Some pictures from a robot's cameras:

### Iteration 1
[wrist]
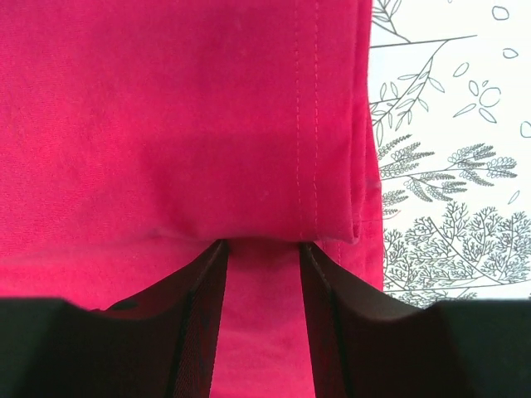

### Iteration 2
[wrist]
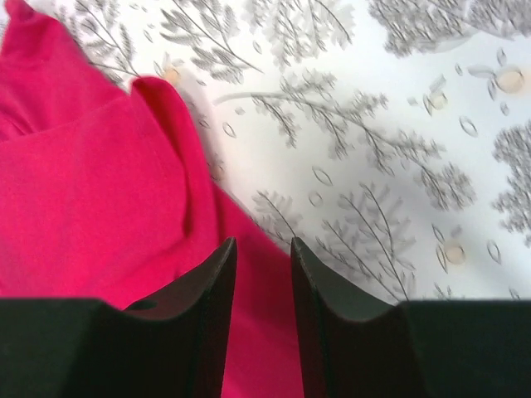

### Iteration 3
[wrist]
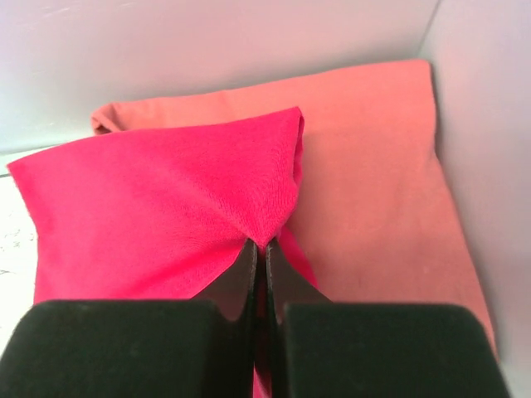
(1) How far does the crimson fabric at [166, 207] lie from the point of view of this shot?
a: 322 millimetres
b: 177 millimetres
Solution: b: 177 millimetres
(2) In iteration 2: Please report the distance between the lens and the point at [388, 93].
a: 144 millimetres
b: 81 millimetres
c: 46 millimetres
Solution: a: 144 millimetres
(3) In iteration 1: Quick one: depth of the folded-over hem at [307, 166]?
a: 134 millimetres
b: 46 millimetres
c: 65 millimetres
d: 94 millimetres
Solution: a: 134 millimetres
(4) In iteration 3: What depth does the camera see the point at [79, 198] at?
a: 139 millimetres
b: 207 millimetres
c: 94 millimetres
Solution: b: 207 millimetres
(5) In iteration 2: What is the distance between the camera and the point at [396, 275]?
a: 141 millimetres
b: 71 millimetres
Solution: a: 141 millimetres
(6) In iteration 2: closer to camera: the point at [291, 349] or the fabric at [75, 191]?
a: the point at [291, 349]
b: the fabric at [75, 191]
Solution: a: the point at [291, 349]
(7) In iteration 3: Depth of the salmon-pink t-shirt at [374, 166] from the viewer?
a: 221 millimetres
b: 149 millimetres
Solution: a: 221 millimetres
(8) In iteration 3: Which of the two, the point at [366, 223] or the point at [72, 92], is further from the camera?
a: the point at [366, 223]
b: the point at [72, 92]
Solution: b: the point at [72, 92]
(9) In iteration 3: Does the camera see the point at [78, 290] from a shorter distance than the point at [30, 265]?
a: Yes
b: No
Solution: a: Yes
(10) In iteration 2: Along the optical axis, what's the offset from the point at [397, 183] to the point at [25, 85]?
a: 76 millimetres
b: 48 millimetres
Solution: a: 76 millimetres
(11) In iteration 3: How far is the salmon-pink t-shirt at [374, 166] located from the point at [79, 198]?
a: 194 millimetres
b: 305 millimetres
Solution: a: 194 millimetres
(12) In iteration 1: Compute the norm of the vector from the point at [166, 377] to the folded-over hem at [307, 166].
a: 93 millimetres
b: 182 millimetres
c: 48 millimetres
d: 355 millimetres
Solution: a: 93 millimetres
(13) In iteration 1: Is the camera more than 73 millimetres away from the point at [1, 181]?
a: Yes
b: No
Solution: a: Yes
